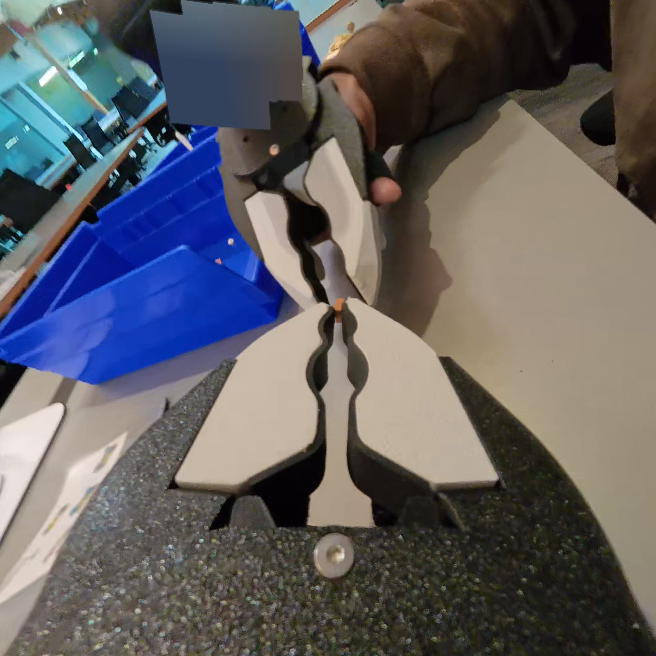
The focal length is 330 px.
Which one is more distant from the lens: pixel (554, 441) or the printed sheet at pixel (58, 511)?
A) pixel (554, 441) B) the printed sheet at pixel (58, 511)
B
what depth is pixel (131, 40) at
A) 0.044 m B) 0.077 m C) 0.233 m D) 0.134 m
D
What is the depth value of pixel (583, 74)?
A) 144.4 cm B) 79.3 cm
A
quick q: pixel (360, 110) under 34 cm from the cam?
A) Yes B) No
A
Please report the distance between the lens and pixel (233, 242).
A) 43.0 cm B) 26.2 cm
A
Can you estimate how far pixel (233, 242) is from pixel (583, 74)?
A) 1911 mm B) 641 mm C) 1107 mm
A
